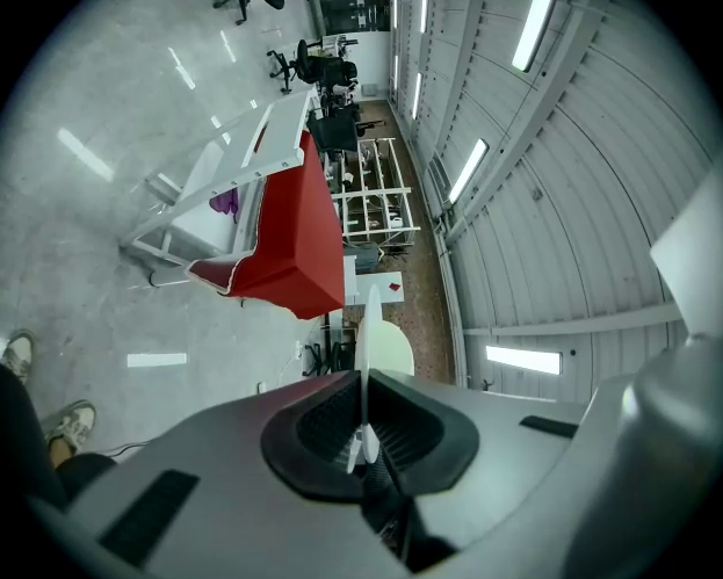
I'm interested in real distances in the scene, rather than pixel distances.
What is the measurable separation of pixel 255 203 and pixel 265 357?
1.250 metres

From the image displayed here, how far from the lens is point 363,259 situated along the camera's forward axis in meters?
3.011

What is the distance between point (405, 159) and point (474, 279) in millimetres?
3720

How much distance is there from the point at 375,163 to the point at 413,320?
145.75 inches

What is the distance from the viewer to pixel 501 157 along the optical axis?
1.393 m

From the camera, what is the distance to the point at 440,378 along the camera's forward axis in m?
2.983

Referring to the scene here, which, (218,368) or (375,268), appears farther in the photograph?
(375,268)

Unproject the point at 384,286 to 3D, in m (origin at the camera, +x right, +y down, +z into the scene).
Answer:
(0.373, -0.056, 2.797)

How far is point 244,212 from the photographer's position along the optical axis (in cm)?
50.3

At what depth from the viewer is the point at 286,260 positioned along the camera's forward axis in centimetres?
39.1

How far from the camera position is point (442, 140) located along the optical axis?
8.996ft

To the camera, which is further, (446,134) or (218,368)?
(446,134)

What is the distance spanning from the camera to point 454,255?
340.5 cm

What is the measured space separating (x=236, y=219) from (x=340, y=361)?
227.3 cm

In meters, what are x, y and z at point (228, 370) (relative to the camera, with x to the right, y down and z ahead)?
(-0.831, 0.512, 0.880)

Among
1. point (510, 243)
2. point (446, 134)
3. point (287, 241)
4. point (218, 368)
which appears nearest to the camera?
point (287, 241)

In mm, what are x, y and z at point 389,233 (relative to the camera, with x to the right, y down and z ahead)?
(538, -1075, 3267)

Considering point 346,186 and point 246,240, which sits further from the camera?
point 346,186

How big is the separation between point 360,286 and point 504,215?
91.04 inches

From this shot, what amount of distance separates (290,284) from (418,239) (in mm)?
3540

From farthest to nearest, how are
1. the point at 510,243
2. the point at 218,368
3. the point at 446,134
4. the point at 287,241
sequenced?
the point at 446,134, the point at 510,243, the point at 218,368, the point at 287,241

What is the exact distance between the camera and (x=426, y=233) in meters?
3.594

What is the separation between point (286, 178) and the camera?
0.454 metres
